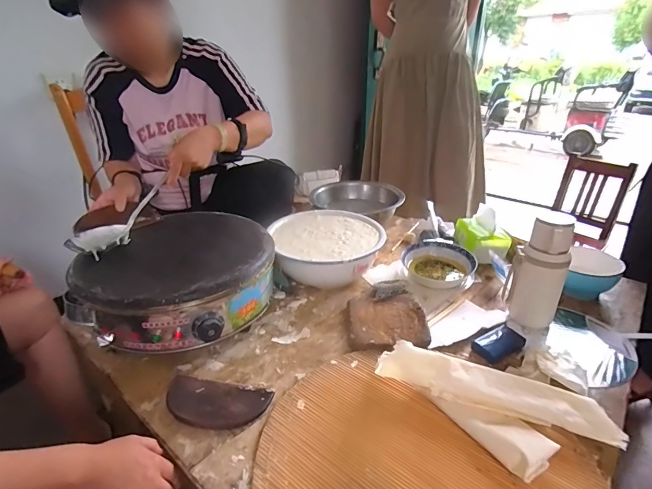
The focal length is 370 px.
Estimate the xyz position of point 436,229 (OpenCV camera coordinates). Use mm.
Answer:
(321, -43, 1074)

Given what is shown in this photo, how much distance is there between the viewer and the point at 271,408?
57.2cm

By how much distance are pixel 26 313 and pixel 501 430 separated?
0.94m

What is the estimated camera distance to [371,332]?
0.70 metres

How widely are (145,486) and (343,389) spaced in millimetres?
292

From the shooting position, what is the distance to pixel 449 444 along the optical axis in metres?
0.50

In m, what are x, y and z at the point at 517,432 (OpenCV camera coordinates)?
(0.248, 0.245, 0.481)

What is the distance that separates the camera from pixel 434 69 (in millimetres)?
1408

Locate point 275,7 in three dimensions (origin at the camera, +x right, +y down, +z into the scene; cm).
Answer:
(-22.8, -107.2, 167.9)

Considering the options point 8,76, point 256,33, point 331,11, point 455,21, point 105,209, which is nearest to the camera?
point 105,209

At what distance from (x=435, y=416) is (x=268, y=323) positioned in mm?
362

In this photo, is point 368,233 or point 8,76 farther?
point 8,76

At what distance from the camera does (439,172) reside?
1.55 m

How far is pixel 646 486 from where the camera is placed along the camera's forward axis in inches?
36.26

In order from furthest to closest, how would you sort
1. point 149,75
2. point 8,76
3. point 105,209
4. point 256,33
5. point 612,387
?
point 256,33, point 8,76, point 149,75, point 105,209, point 612,387

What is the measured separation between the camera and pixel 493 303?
0.81m

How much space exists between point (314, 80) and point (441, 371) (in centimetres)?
185.9

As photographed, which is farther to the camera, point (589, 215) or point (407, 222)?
point (589, 215)

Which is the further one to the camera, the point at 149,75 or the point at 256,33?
the point at 256,33

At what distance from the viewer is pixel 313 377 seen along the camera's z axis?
622 mm

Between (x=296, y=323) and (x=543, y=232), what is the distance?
494 mm

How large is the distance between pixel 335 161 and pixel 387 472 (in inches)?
77.39

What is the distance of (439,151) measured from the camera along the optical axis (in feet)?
5.00
